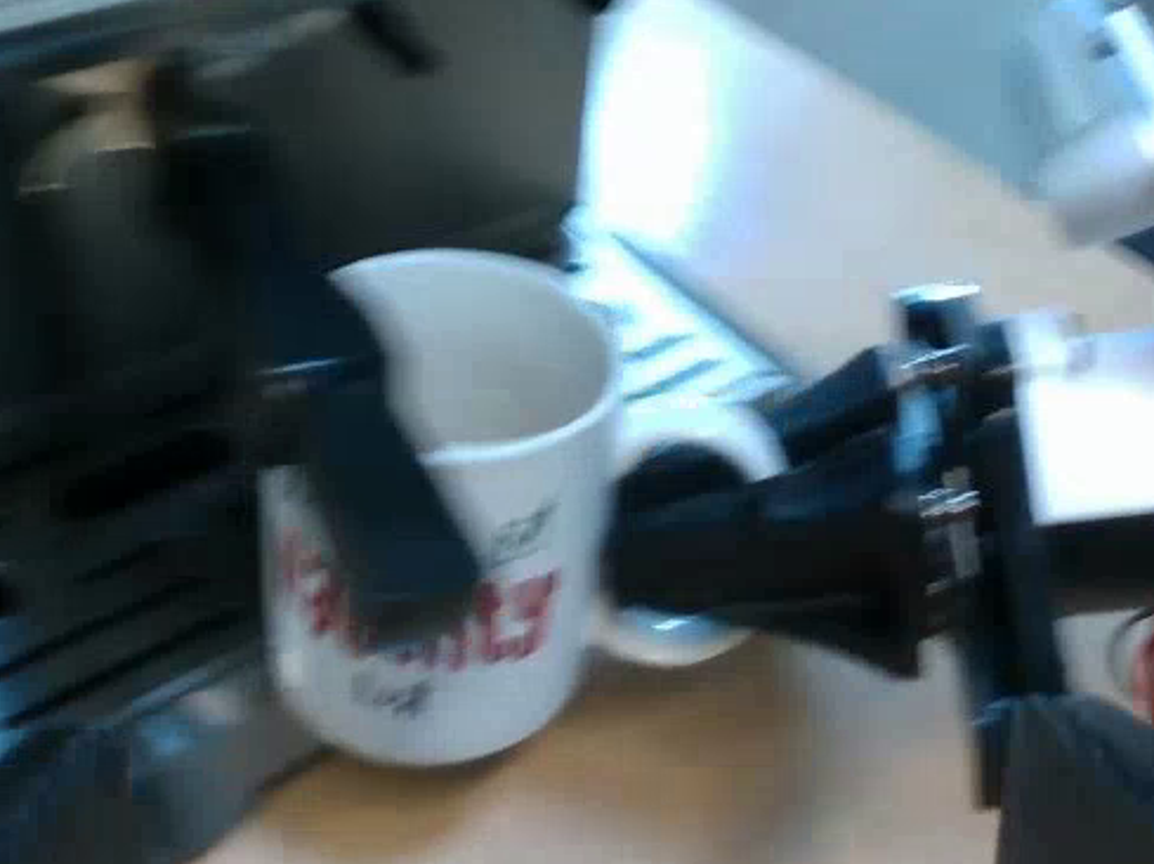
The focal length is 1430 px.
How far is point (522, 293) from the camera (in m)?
0.342
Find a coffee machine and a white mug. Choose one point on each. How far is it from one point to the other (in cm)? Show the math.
Coffee machine: pixel (8, 423), depth ≈ 40.5 cm
White mug: pixel (501, 364), depth ≈ 35.0 cm
Gap in the image plane ≈ 14.0 cm
Depth gap = 40.5 - 35.0 = 5.5 cm
Total distance = √(gap in the image plane² + depth gap²) = √(14.0² + 5.5²) = 15.0 cm
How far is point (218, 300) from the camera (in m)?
0.251
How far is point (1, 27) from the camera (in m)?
0.215
